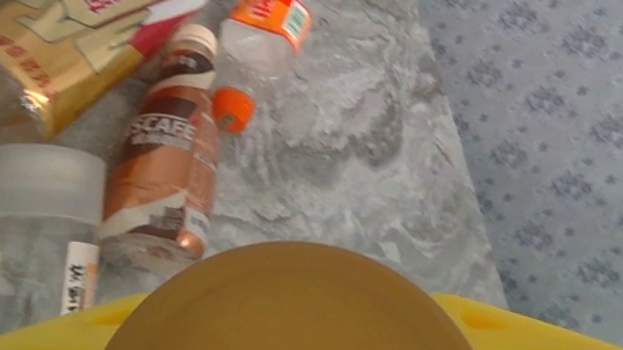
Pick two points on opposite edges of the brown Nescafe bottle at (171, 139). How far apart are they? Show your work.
Real size: about 16.3 cm
Endpoints: (145, 268), (196, 24)
Size in pixels = sqrt((196 - 145)^2 + (268 - 24)^2) = 249 px
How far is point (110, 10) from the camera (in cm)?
27.4
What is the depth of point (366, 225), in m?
0.498
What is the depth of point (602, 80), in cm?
64.4
